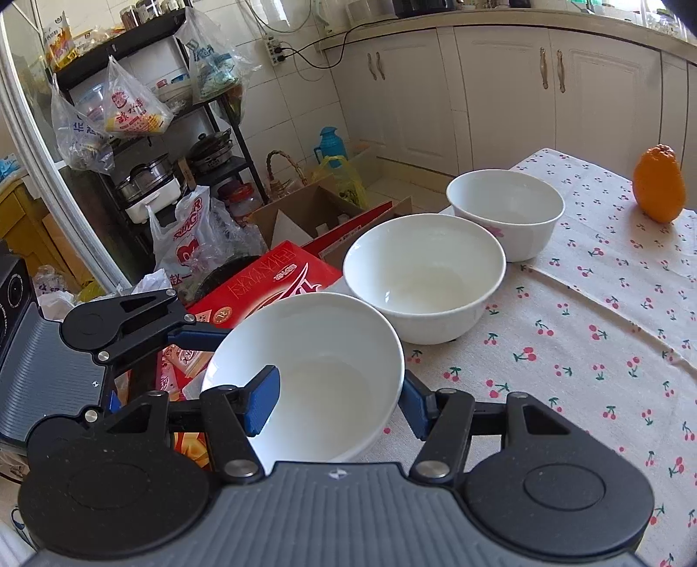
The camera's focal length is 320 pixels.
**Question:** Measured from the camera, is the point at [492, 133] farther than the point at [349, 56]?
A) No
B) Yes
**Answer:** A) No

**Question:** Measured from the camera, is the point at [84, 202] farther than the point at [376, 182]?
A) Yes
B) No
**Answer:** B) No

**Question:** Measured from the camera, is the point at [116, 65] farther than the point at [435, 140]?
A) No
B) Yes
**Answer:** A) No

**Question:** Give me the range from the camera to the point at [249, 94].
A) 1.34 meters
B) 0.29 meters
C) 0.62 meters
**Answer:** A) 1.34 meters

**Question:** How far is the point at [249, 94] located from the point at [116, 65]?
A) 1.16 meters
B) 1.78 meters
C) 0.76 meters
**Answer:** C) 0.76 meters

